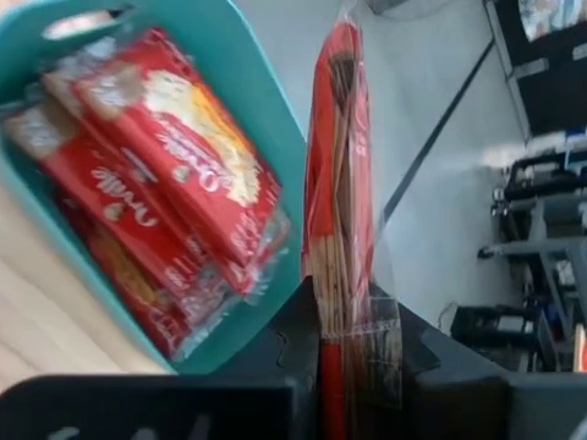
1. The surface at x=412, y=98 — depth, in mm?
Around 2686 millimeters.
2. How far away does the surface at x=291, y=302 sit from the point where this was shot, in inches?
Around 3.4 inches.
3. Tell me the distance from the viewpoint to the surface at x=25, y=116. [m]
Around 0.238 meters.
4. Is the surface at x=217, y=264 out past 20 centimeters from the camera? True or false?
True.
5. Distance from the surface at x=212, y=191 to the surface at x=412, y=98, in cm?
Around 268.2 centimeters.
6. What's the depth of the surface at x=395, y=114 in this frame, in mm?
Around 2492 millimeters.
